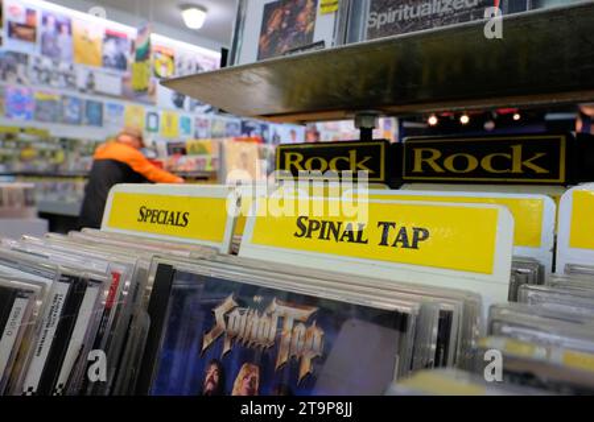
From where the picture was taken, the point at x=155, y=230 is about 521 millimeters away.
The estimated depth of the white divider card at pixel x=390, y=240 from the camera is 388 millimeters.
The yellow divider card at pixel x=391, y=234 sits 390 millimeters from the camera.
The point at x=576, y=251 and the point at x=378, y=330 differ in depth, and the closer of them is the point at x=378, y=330.
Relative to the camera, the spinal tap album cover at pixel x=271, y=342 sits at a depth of 348 millimeters.
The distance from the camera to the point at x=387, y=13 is 441 millimeters.
